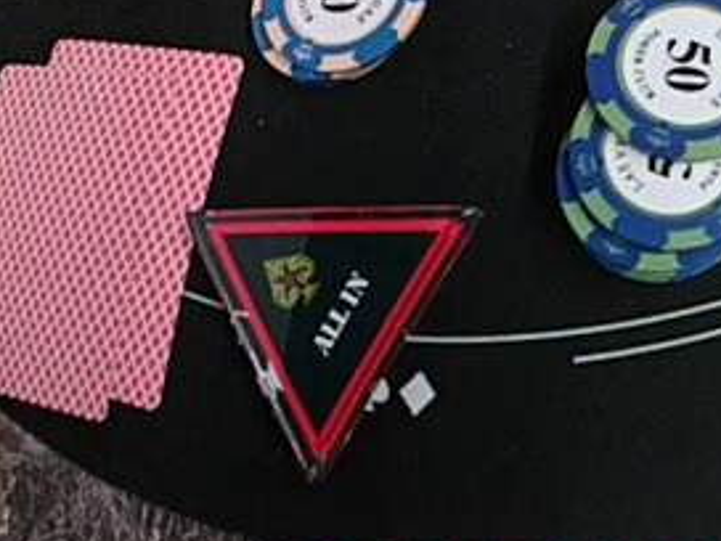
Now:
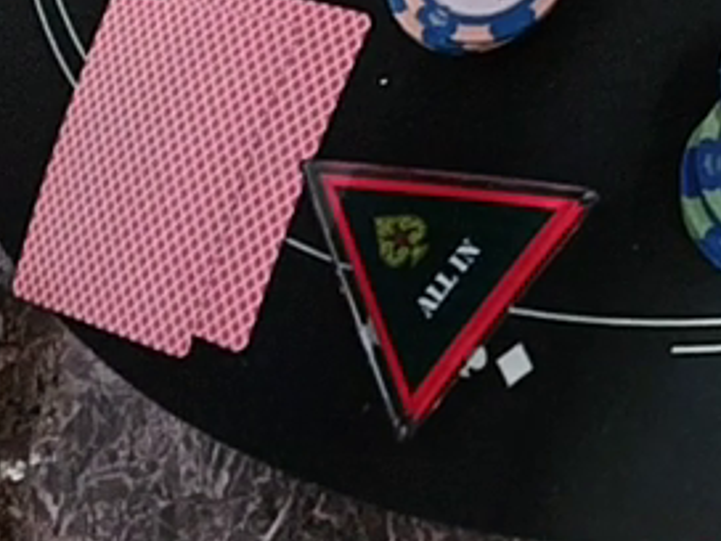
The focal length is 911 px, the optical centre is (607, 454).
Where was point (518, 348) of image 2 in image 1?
[418, 377]
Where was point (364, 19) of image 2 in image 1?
[237, 62]
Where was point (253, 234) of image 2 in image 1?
[153, 292]
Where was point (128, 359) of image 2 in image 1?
[51, 428]
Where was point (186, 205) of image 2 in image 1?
[89, 270]
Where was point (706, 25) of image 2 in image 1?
[571, 20]
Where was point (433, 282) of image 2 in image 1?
[326, 319]
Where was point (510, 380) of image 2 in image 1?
[414, 410]
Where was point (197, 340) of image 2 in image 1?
[113, 403]
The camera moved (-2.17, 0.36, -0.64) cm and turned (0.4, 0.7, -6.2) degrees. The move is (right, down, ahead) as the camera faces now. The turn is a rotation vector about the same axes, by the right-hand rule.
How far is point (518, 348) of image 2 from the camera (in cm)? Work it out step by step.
Same point in image 1: (418, 377)
Lens distortion: small
Corrected for the turn = (418, 377) rotated by (-0.4, -0.7, 6.2) degrees = (416, 363)
Disparity in x = 416 - 518 = -102 px
Pixels from centre = 416 - 607 = -191 px
Depth = (focal length * move right - pixels from centre * move ahead) / disparity = (911 * (-2.17) - (-191) * (-0.64)) / (-102) = (-1976.87 - 122.24) / (-102) = -2099.11 / (-102) = 20.6 cm
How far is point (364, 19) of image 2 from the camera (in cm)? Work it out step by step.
Same point in image 1: (237, 62)
Lens distortion: too large to triangulate
Depth: about 19.8 cm
